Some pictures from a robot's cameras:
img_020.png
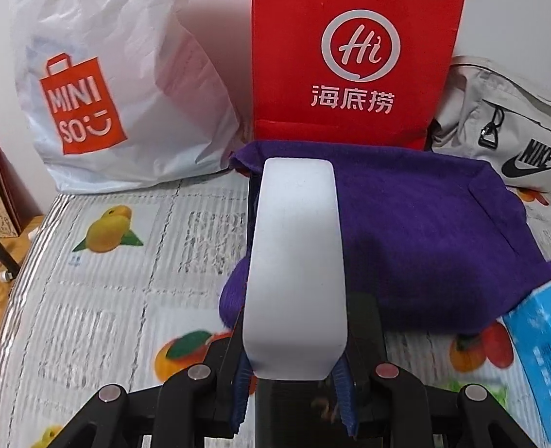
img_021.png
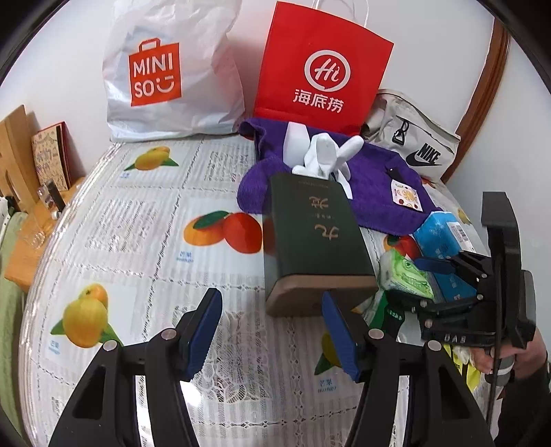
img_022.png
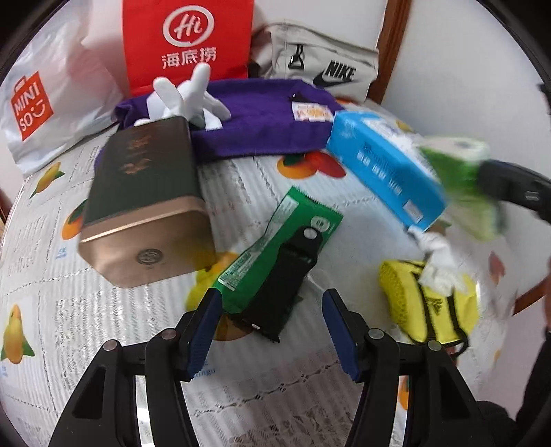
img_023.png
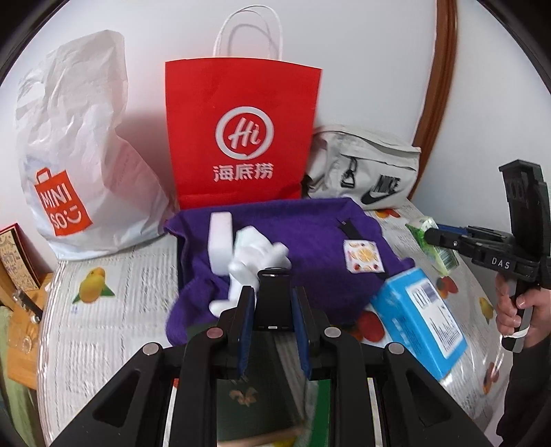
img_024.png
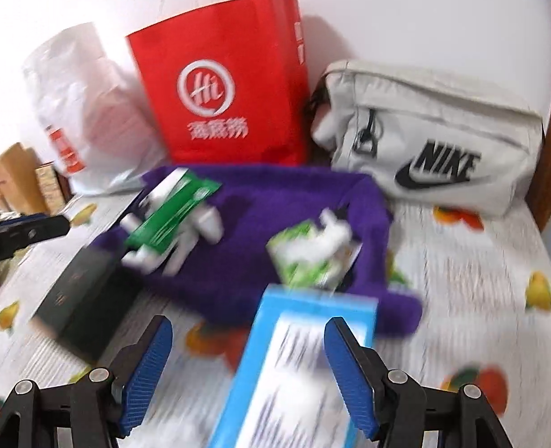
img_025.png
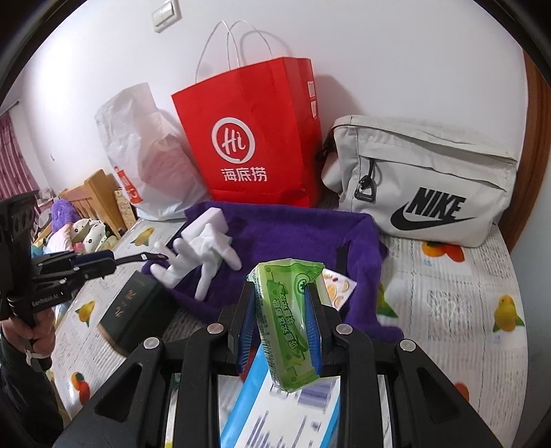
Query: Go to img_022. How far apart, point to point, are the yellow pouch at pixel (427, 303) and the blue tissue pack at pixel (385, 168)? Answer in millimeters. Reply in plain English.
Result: Looks like 135 mm.
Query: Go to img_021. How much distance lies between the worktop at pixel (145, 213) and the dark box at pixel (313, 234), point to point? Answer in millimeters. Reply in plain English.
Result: Around 185 mm, point to point.
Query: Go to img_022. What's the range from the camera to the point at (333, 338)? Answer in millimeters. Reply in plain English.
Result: It's about 91 mm away.
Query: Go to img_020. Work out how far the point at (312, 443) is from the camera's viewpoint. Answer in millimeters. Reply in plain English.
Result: Roughly 121 mm.
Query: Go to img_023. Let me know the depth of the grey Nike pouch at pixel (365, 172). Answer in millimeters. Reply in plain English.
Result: Roughly 391 mm.
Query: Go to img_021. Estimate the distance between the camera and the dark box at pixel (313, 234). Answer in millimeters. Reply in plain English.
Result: I'd say 157 mm.
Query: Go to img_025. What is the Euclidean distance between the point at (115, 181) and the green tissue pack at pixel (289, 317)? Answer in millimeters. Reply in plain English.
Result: Straight line: 1065 mm.
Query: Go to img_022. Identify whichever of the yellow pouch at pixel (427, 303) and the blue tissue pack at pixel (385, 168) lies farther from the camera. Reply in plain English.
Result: It would be the blue tissue pack.
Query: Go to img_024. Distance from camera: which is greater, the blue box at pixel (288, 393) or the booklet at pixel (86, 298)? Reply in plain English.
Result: The booklet is more distant.
